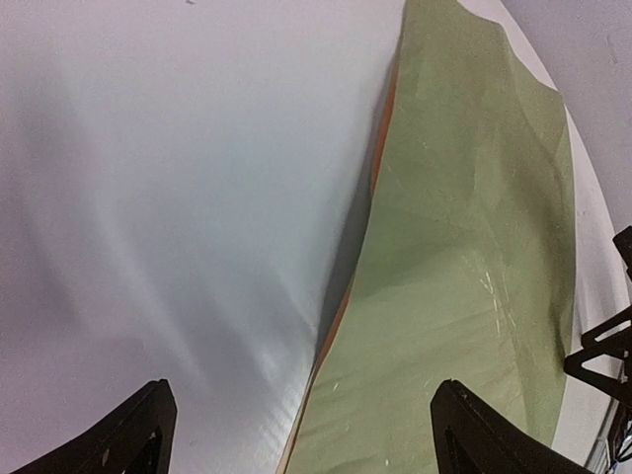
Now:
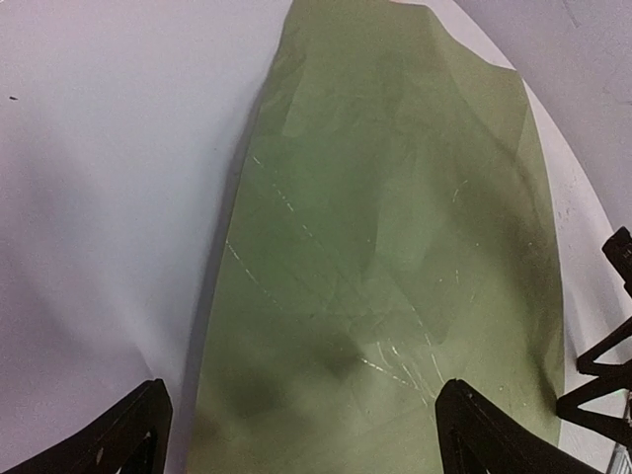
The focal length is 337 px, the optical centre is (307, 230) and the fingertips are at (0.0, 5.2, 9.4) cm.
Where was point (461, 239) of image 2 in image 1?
[517, 202]
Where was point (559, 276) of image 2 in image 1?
[574, 260]
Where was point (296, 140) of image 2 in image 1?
[423, 103]
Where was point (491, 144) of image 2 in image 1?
[536, 145]
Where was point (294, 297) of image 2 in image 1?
[426, 204]
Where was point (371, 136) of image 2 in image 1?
[466, 115]
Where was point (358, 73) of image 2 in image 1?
[455, 66]
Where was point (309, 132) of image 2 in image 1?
[430, 100]
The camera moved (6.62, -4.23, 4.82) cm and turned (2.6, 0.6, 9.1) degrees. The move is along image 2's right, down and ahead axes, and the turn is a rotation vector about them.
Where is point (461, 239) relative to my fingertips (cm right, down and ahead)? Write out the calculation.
Same point in image 1: (517, 202)
Lens distortion: too large to triangulate
Depth by eye ≈ 19.5 cm
Right of the camera ≈ 9.6 cm
Down from the camera ≈ 0.5 cm
From the fingertips = (right, down, depth) - fingertips = (9.6, 0.5, 19.5) - (0.0, 5.2, 9.4) = (9.6, -4.7, 10.1) cm
Between the fingers? no
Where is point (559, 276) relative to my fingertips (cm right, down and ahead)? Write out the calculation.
Same point in image 1: (574, 260)
Lens distortion: too large to triangulate
Depth by eye ≈ 23.9 cm
Right of the camera ≈ 22.3 cm
Down from the camera ≈ 4.0 cm
From the fingertips = (right, down, depth) - fingertips = (22.3, 4.0, 23.9) - (0.0, 5.2, 9.4) = (22.3, -1.2, 14.5) cm
Between the fingers? no
